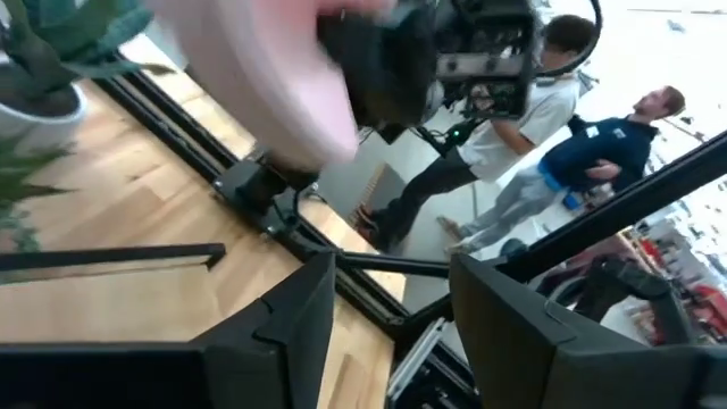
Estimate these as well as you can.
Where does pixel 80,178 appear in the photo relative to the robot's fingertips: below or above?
Above.
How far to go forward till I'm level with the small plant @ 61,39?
27.8 centimeters.
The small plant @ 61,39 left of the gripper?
Yes.
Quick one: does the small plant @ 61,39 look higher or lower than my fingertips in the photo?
Higher.
